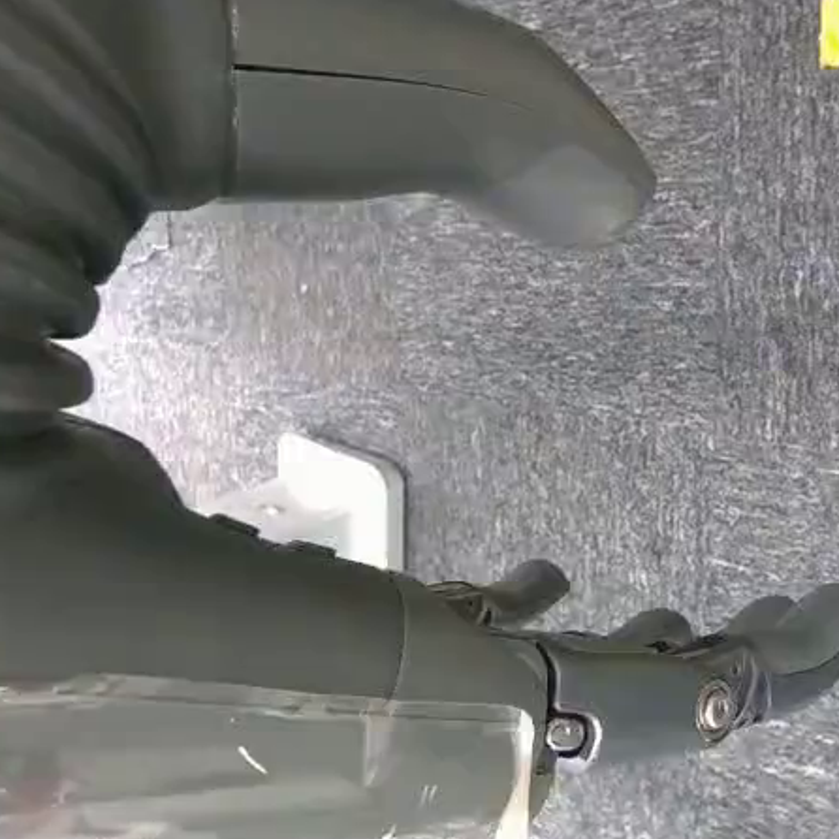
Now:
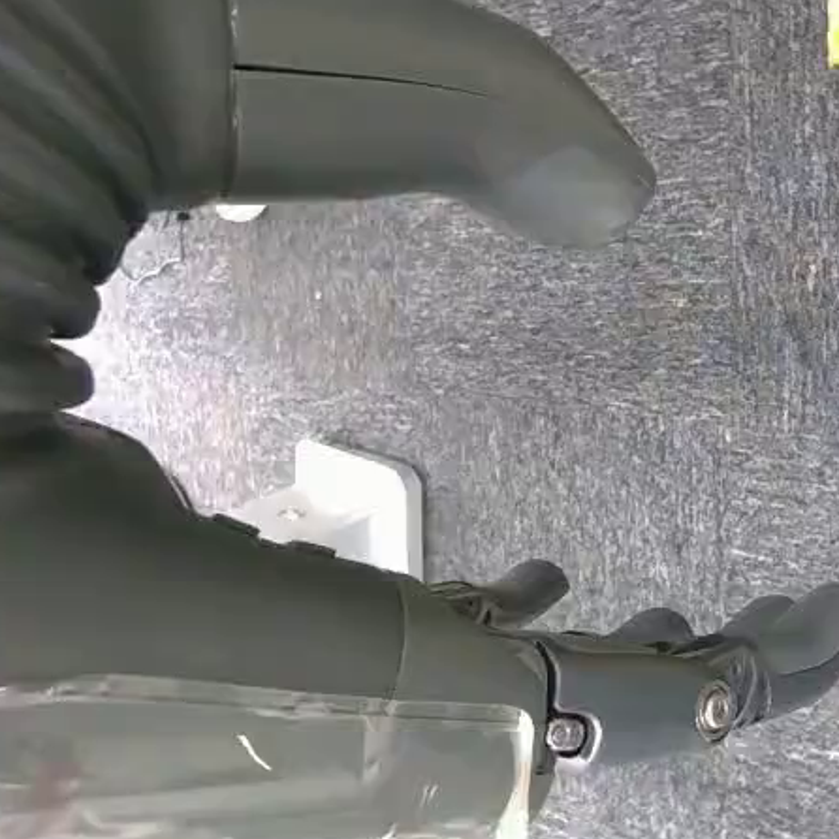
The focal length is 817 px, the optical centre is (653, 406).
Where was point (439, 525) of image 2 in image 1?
[420, 524]
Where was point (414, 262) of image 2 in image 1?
[400, 256]
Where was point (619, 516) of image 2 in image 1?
[600, 521]
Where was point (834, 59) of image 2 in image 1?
[825, 60]
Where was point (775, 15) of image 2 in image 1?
[767, 14]
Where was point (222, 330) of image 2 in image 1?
[209, 319]
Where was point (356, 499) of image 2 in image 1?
[338, 496]
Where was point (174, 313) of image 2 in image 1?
[160, 301]
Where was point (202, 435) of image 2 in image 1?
[187, 425]
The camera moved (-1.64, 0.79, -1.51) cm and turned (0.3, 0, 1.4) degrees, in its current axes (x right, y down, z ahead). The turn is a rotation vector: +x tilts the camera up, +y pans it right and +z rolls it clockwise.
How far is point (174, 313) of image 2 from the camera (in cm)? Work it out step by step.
Same point in image 1: (160, 301)
Lens distortion: small
With the camera's turn undone = (160, 301) rotated by (-0.3, 0, -1.4) degrees = (158, 317)
Disparity in x = 158 - 174 = -16 px
Pixels from centre = 158 - 653 = -495 px
Depth = (focal length * move right - pixels from centre * move ahead) / disparity = (817 * (-1.64) - (-495) * (-1.51)) / (-16) = (-1339.88 - 747.45) / (-16) = -2087.33 / (-16) = 130.5 cm
